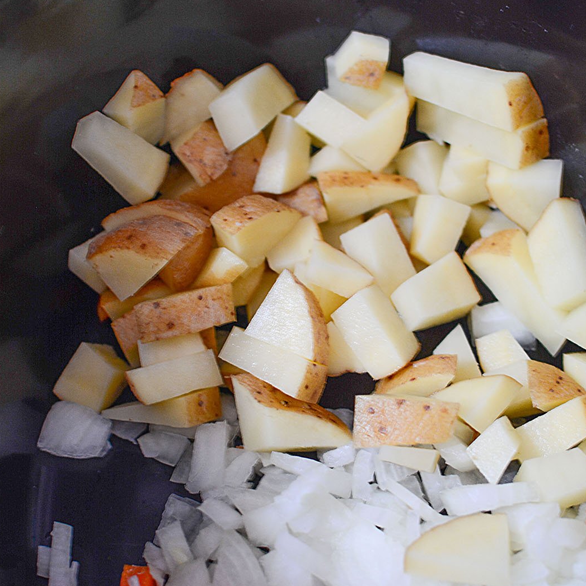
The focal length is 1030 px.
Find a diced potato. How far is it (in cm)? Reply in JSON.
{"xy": [473, 90], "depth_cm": 30.2}
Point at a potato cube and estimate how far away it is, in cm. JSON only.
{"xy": [120, 156], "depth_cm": 30.5}
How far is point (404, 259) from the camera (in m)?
0.317
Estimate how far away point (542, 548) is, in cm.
27.0
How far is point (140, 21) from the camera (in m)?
0.300
